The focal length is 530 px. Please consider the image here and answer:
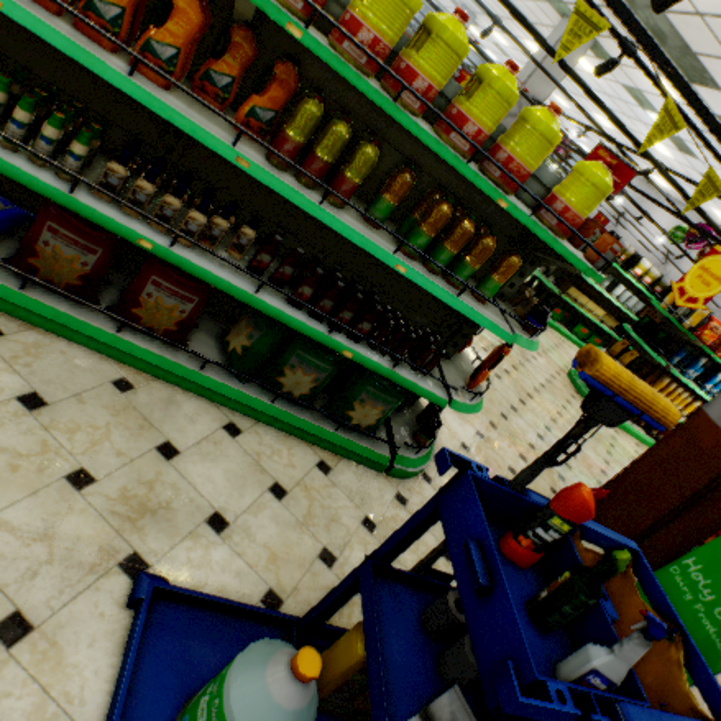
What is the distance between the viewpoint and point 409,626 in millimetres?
1979

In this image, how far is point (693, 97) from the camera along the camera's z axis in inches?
103

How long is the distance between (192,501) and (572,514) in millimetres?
1745

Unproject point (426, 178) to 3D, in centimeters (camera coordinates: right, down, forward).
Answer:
(40, -110, 307)

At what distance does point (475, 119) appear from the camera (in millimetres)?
2466

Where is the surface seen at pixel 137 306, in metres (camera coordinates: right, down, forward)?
(-1.17, -0.30, 2.88)

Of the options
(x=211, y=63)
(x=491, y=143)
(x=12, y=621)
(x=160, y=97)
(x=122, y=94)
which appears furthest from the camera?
(x=491, y=143)

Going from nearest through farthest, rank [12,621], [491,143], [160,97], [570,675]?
[570,675]
[12,621]
[160,97]
[491,143]

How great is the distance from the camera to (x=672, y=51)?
797 cm

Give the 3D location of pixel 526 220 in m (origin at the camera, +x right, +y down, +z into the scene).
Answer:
(0.86, -0.73, 2.62)

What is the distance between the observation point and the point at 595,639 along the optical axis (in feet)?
5.40

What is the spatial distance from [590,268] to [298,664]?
2482 millimetres

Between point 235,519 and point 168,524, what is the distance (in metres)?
0.34

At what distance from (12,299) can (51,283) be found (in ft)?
0.59

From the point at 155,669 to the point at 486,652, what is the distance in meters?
1.19

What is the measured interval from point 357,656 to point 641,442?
8.71 m

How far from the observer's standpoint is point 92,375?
9.14 ft

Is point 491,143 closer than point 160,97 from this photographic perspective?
No

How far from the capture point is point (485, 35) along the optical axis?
7177 millimetres

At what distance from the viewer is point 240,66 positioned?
2432 millimetres

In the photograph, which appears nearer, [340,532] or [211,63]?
[211,63]

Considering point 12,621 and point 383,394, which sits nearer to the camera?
point 12,621

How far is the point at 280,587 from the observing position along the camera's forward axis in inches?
101
